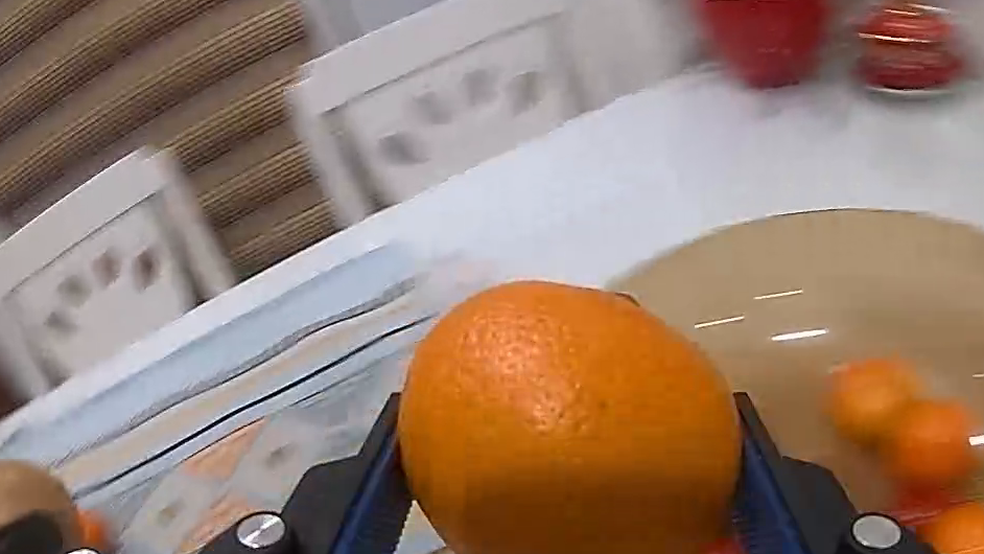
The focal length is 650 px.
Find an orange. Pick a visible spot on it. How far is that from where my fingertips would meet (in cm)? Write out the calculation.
Where the fingertips would meet: pixel (570, 424), depth: about 12.9 cm
Orange: pixel (567, 435), depth: about 9.5 cm
Ahead = object depth - fingertip depth = 9.5 - 12.9 = -3.4 cm
Right of the fingertips: about -0.1 cm
Down from the fingertips: about -0.8 cm
Total distance = sqrt(ahead^2 + right^2 + down^2) = sqrt((-3.4)^2 + (-0.1)^2 + (-0.8)^2) = 3.5 cm
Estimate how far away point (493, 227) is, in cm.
57.6
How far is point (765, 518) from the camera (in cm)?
9.1
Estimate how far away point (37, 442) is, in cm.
49.2
